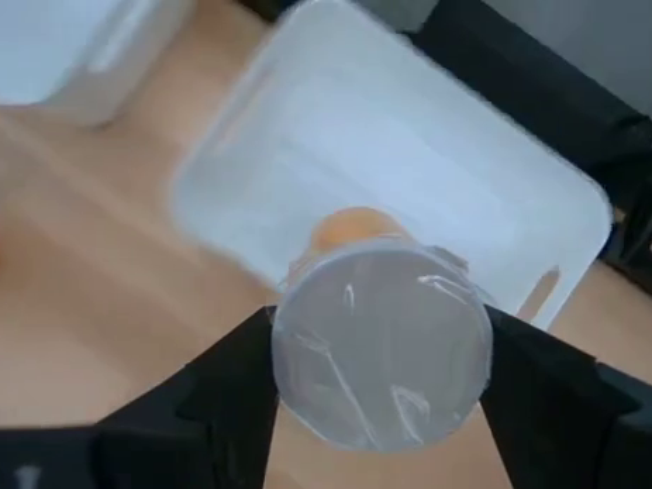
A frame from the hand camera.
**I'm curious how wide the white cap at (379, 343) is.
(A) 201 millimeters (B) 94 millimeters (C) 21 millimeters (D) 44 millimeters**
(D)

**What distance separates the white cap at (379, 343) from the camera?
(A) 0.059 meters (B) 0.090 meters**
(B)

